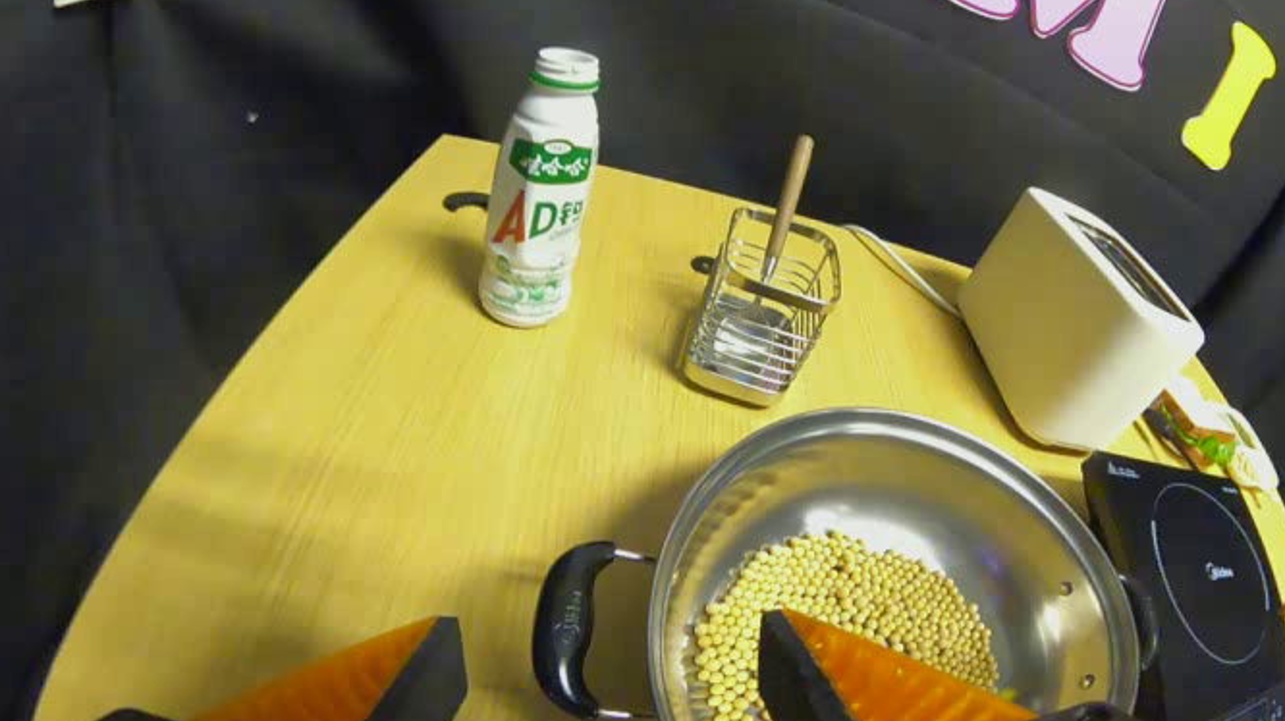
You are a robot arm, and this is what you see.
<question>How wide is the drink bottle located at (x=541, y=189) from the gripper's point of view? Give it in millimeters.</question>
<answer>58 mm</answer>
<question>How far off is the wooden table located at (x=381, y=450) from whoever took this picture? Give it in millimeters.</question>
<answer>305 mm</answer>
<question>the depth at the steel pot located at (x=902, y=479)? Give it in millimeters.</question>
<answer>311 mm</answer>
<question>Please report the distance between the lens and the drink bottle located at (x=541, y=189). Give it in millimeters.</question>
<answer>348 mm</answer>
